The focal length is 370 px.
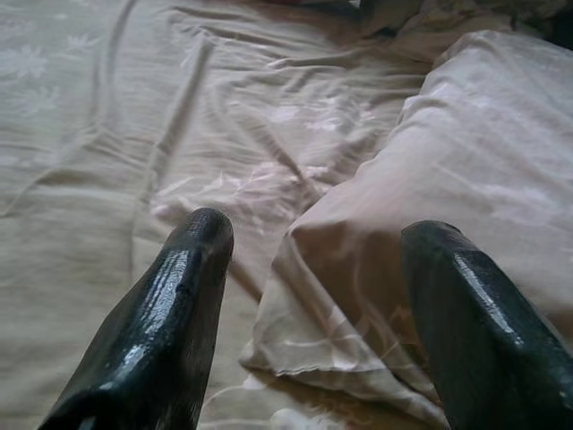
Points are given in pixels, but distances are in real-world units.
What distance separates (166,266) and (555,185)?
360 mm

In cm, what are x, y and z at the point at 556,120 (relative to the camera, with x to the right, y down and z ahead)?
(30.3, -10.5, 40.2)

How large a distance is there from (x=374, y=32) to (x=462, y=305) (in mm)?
841

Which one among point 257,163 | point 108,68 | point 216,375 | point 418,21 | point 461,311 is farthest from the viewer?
point 418,21

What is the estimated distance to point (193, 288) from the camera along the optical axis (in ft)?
0.214

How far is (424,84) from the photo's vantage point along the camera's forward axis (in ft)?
1.826

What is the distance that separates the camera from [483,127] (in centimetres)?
37.9

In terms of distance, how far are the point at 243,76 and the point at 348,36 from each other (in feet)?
1.059

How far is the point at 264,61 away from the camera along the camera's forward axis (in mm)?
640

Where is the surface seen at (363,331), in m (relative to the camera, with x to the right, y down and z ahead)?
(0.060, 0.092, 0.281)

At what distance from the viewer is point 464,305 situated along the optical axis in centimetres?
6.8

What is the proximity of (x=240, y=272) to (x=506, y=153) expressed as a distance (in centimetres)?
27.9

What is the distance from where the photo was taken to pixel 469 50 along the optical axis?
0.558 m

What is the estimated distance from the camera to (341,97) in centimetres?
59.7

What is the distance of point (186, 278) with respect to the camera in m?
0.066

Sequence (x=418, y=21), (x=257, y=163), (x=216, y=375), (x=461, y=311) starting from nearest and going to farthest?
1. (x=461, y=311)
2. (x=216, y=375)
3. (x=257, y=163)
4. (x=418, y=21)

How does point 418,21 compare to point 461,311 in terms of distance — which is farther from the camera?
point 418,21

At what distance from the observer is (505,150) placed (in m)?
0.351

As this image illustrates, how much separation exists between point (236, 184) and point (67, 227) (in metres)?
0.171

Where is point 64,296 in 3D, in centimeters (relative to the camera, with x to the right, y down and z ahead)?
(-18.0, 6.7, 29.1)

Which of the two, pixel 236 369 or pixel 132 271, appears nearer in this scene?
pixel 236 369

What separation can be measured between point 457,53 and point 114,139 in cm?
54.0

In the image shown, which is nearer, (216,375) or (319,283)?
(216,375)
